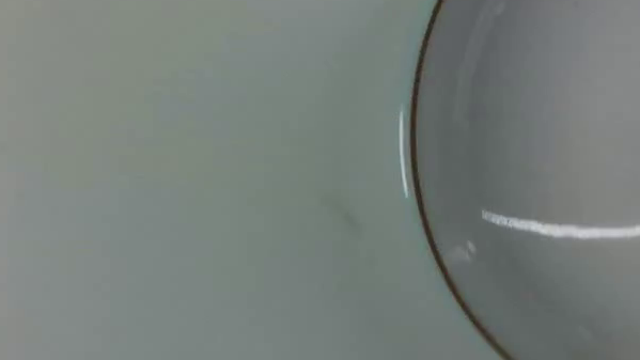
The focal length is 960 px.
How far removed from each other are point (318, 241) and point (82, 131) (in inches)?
2.58

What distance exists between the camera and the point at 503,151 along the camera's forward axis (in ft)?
0.823

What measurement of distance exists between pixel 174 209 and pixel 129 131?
0.074 ft

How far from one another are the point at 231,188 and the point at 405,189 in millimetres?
44

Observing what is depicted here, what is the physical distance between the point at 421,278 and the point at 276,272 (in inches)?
1.46

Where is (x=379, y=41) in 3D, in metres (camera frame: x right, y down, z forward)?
(0.015, -0.034, 0.246)

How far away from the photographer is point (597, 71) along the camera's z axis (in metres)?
0.254

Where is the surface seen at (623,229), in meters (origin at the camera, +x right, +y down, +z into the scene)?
(0.076, 0.013, 0.255)

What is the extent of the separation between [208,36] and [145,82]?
0.019 meters

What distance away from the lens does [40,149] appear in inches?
9.28

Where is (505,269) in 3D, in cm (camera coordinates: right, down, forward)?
(4.7, 2.3, 25.2)

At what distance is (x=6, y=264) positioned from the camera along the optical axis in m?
0.235

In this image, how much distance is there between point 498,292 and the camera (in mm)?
252

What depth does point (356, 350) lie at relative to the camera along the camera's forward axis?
24.8 cm

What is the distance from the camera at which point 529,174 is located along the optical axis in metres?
0.252

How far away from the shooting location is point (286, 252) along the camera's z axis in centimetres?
24.4

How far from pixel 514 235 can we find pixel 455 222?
0.015 m

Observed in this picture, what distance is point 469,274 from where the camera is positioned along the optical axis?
0.821 feet
